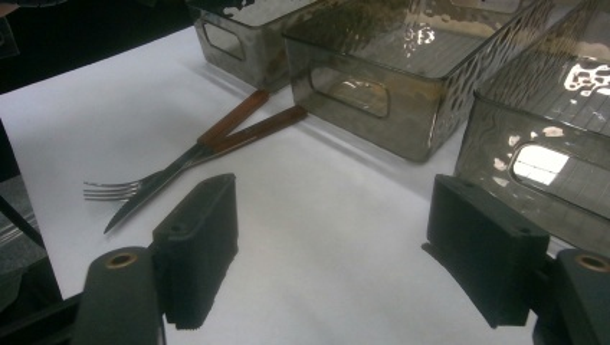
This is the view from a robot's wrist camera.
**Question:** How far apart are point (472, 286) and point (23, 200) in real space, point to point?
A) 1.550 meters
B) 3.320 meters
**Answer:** A)

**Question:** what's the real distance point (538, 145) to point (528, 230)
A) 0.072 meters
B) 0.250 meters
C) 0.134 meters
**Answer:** C)

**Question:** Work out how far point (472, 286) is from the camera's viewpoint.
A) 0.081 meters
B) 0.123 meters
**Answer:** A)

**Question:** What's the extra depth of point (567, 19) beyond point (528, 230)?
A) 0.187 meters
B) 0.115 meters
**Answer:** A)

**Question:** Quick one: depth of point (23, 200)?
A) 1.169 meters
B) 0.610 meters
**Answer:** A)

